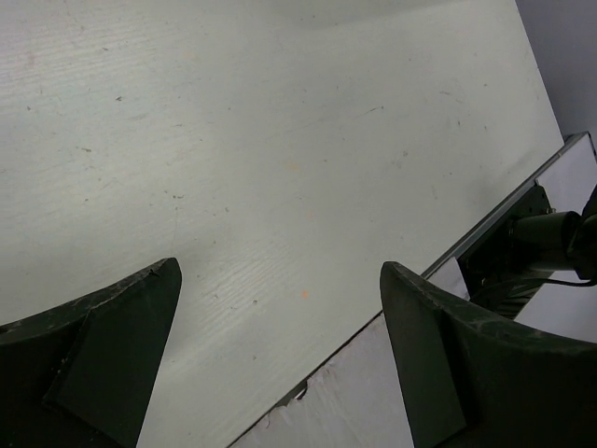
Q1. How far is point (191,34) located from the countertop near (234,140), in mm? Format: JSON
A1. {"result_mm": 76}

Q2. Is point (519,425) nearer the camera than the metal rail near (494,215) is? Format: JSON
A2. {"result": true}

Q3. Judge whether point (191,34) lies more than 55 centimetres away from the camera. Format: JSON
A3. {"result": false}

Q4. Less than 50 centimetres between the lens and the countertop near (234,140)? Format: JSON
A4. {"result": true}

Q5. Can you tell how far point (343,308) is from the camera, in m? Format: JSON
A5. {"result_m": 0.289}

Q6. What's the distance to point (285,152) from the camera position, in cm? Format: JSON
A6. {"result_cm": 27.6}

